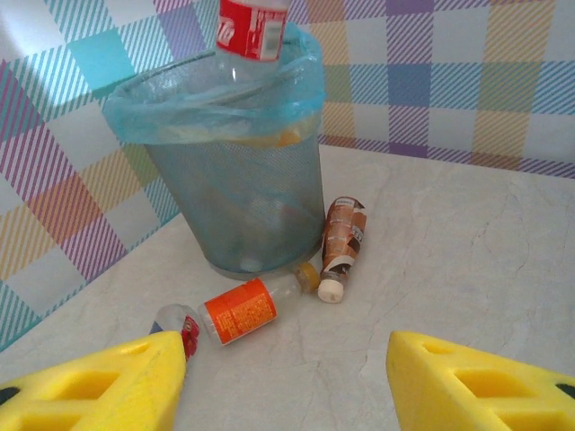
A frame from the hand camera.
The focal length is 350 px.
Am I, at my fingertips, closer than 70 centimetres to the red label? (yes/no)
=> Yes.
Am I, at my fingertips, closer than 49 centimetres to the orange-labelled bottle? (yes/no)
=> Yes.
